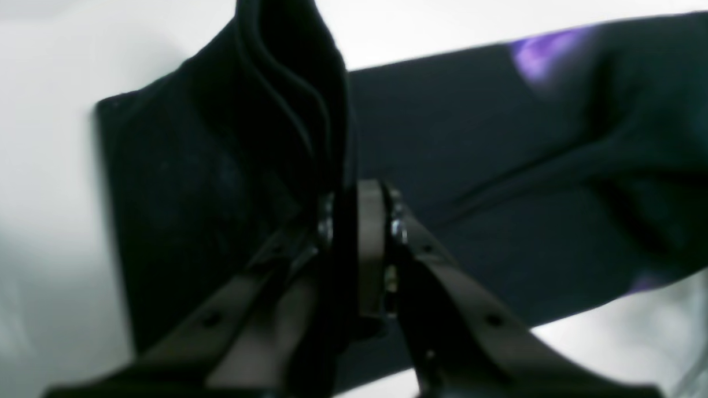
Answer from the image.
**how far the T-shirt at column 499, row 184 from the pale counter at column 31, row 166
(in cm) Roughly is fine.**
Measured point to point, the T-shirt at column 499, row 184 and the pale counter at column 31, row 166 are 26 cm apart.

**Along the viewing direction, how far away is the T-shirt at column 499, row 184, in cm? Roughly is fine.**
From where the picture was taken, the T-shirt at column 499, row 184 is about 19 cm away.

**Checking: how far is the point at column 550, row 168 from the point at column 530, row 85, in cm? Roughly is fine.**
The distance of the point at column 550, row 168 from the point at column 530, row 85 is about 6 cm.

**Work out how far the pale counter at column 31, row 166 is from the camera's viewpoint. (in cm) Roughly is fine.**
The image puts the pale counter at column 31, row 166 at a depth of 17 cm.

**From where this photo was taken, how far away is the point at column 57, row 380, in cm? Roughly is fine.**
The point at column 57, row 380 is at a depth of 15 cm.

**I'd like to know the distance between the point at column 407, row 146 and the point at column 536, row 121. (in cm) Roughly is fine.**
The straight-line distance between the point at column 407, row 146 and the point at column 536, row 121 is 9 cm.

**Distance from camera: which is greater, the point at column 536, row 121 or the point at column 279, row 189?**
Between the point at column 536, row 121 and the point at column 279, row 189, the greater distance from the camera belongs to the point at column 536, row 121.

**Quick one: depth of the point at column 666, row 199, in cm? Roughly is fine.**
From the viewpoint of this photo, the point at column 666, row 199 is 20 cm away.

